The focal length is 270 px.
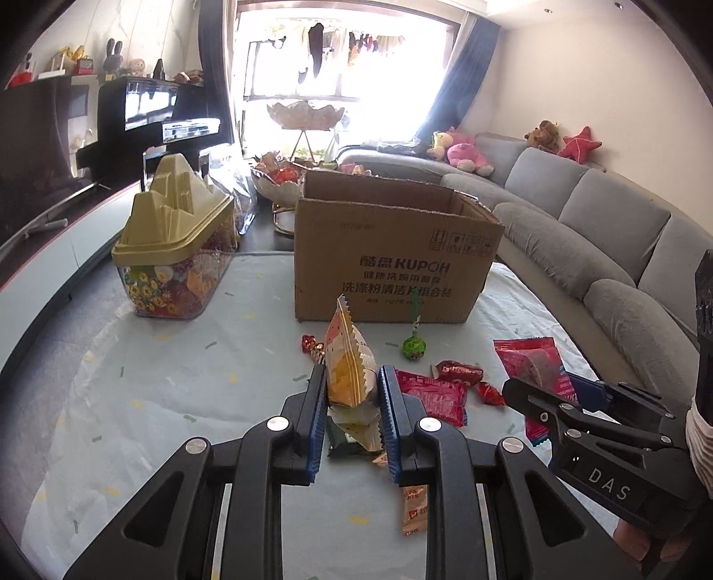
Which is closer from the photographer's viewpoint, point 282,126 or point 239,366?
point 239,366

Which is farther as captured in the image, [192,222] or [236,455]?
[192,222]

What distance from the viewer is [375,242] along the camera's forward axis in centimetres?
26.9

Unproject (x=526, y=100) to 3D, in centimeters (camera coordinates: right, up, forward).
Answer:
(161.3, 188.9, 162.5)

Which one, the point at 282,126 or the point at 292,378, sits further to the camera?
the point at 282,126

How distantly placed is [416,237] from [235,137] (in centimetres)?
263.3

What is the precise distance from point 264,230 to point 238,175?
0.164 meters

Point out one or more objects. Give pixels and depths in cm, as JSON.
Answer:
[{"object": "bench", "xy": [178, 383], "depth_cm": 22.8}, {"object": "gold mountain-shaped lid", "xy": [171, 250], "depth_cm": 24.3}]

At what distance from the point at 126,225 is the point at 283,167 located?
15.60 inches

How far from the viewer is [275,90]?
9.930 ft

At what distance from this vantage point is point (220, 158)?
471 mm

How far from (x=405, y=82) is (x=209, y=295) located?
3769mm

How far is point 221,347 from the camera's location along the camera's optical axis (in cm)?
27.6

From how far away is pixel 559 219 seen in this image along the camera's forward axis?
4.302ft

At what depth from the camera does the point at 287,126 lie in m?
0.517

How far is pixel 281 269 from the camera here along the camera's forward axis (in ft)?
1.369

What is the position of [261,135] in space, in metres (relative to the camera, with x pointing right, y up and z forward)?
(-1.330, 2.421, 3.268)

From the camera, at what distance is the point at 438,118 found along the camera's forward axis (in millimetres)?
2226
